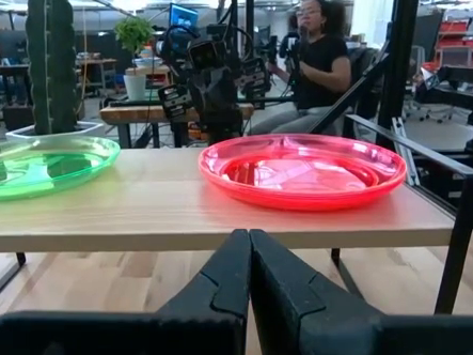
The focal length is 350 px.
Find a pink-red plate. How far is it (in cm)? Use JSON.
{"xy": [299, 171], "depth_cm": 29.9}
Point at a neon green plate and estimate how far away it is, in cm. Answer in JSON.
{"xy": [12, 170], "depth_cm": 33.5}
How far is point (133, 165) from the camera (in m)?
0.350
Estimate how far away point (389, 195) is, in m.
0.257
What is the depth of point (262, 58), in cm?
57.1
